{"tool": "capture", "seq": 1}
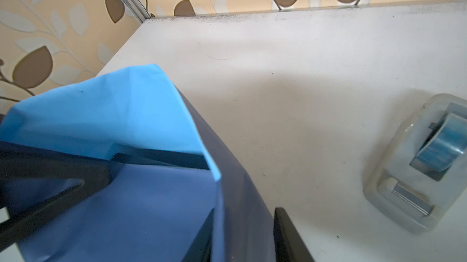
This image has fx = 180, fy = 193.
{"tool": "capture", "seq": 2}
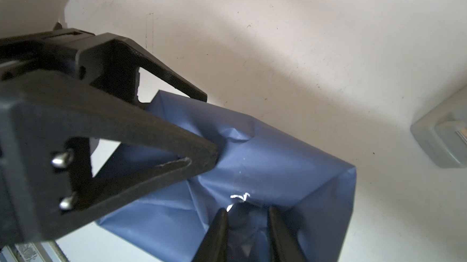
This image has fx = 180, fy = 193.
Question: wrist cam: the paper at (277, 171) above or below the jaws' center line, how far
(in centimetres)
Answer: 1.8 up

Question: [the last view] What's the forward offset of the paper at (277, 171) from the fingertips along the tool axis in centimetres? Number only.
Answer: 1.5

